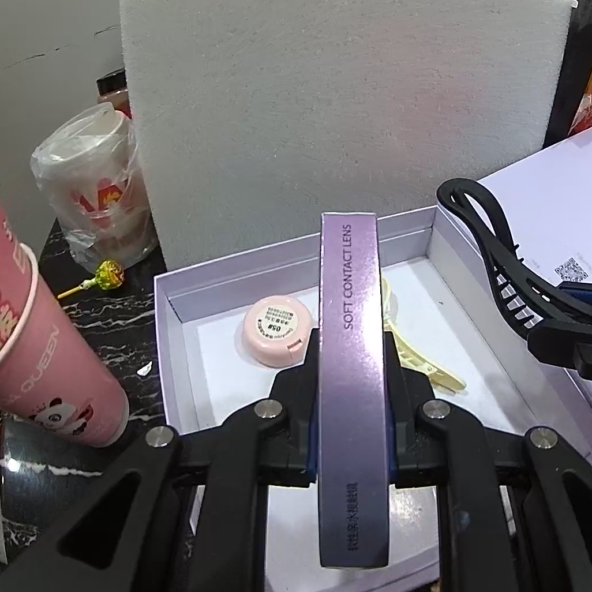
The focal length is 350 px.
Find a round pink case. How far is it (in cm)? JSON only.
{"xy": [277, 330], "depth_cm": 22.8}
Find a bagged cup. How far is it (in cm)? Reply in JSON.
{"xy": [90, 194], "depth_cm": 22.6}
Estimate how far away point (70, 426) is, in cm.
13.7
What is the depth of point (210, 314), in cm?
25.6
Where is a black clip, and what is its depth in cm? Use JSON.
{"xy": [488, 252], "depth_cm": 11.9}
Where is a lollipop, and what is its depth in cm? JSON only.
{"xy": [107, 275], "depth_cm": 25.7}
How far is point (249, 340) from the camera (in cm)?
22.4
